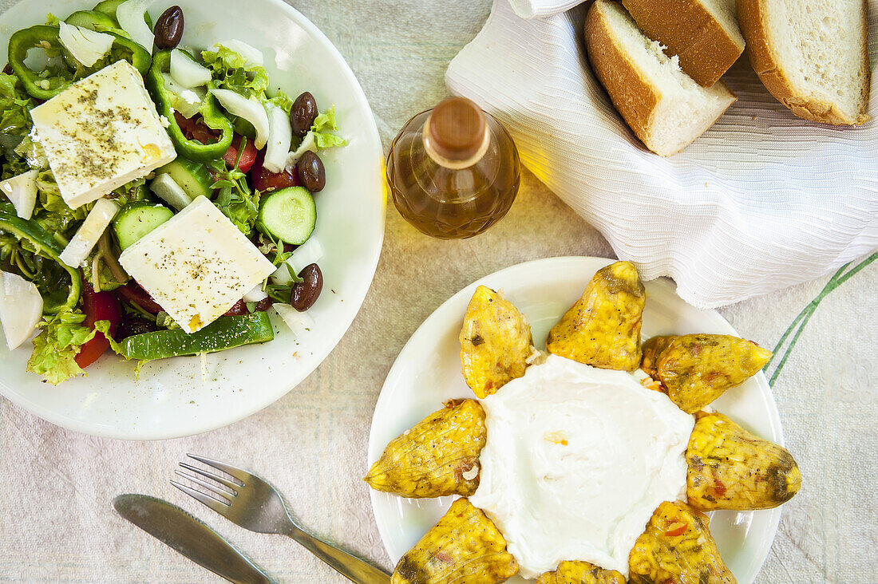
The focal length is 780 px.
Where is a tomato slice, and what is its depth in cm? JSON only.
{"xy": [94, 314], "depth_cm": 43.9}
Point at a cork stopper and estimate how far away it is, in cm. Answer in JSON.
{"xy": [456, 132], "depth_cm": 36.1}
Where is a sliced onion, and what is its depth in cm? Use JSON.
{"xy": [88, 233], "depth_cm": 42.0}
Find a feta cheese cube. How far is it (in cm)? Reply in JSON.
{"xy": [195, 265], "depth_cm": 42.7}
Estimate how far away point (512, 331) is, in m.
0.463
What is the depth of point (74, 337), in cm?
42.7
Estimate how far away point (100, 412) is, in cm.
45.2
